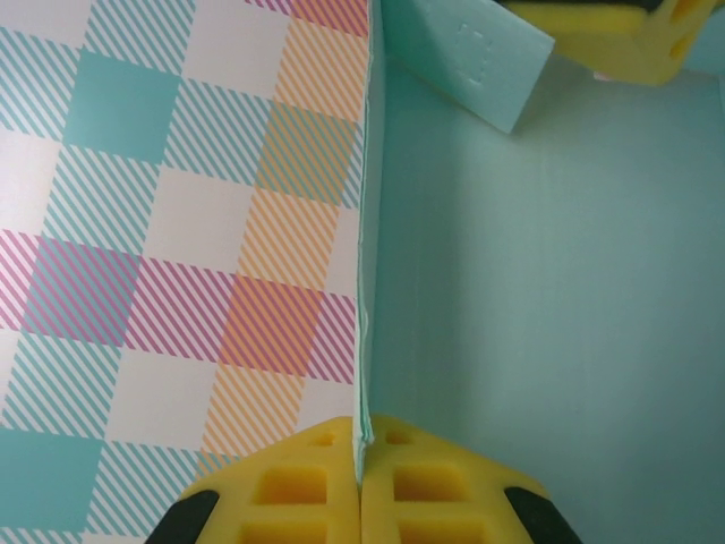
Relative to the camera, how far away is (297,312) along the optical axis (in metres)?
0.444

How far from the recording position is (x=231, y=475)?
6.8cm

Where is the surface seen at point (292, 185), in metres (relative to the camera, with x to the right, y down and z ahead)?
(-0.063, -0.088, 0.443)

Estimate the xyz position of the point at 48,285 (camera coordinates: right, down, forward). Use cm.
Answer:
(-28.2, 1.1, 40.4)

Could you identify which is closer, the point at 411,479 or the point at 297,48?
the point at 411,479

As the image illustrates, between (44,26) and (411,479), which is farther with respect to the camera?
(44,26)

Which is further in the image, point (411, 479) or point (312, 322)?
point (312, 322)

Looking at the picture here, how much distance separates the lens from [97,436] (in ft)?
1.353

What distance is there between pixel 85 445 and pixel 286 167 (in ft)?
1.064

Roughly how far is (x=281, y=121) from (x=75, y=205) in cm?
20.8

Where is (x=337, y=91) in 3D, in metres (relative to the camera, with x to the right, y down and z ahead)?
(-0.019, -0.185, 0.450)

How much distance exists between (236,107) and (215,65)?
1.74 inches

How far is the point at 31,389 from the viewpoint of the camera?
15.82 inches

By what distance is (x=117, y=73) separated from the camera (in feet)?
1.354

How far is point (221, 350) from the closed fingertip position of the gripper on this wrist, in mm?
366

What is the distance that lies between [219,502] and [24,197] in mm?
452

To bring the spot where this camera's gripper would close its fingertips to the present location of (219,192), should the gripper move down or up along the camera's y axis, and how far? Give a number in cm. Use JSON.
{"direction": "up", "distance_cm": 11.4}

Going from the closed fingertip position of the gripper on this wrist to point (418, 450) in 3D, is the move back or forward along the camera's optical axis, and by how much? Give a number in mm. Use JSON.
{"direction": "back", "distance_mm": 17}

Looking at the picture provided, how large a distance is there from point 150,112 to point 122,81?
0.123 feet

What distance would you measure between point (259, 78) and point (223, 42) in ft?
0.157

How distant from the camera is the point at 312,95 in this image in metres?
0.445

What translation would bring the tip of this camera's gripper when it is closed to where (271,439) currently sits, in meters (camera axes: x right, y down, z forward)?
(-0.085, 0.130, 0.348)

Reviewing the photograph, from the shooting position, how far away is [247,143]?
17.12 inches

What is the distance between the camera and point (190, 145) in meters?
0.425

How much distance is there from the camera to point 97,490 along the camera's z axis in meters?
0.413
